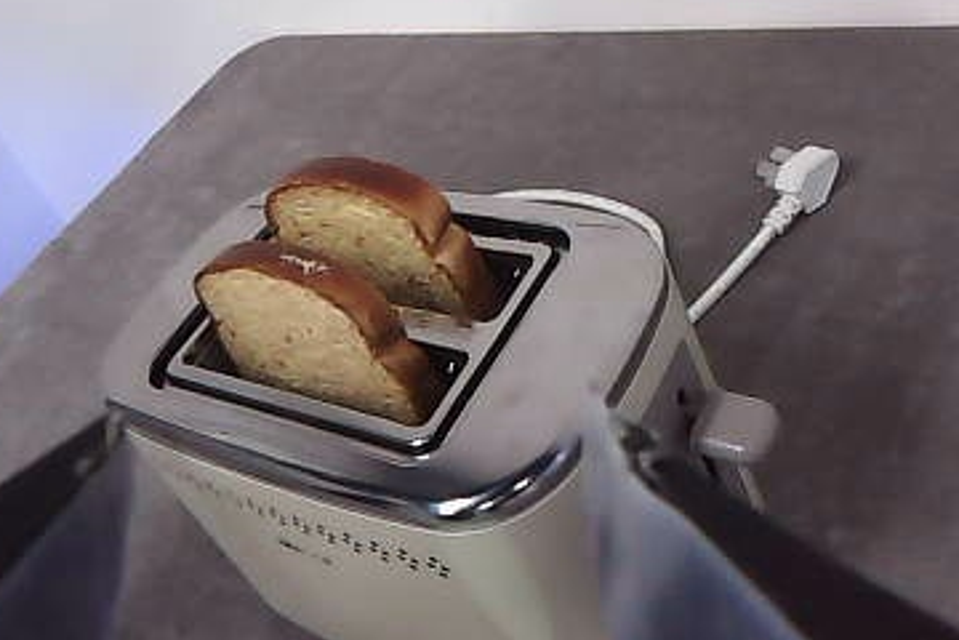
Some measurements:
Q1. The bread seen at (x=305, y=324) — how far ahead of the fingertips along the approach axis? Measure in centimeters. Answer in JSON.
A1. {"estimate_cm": 29.8}

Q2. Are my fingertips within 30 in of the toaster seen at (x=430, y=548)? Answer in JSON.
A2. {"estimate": true}

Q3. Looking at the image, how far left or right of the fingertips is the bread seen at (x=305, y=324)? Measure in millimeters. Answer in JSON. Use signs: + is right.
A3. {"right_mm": -22}

